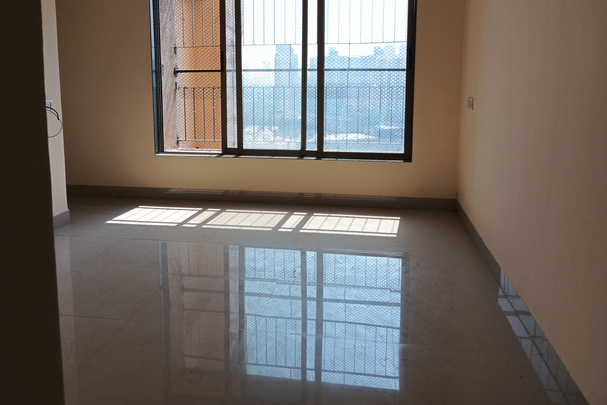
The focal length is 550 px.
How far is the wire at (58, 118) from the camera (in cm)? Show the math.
Endpoints: (50, 105), (53, 137)
Physical size ≈ 22.6 cm
Size in pixels = √((53 − 50)² + (137 − 105)²) = 32 px
Depth = focal length × physical size ÷ size in pixels = 550 × 22.6 ÷ 32 = 388.4 cm
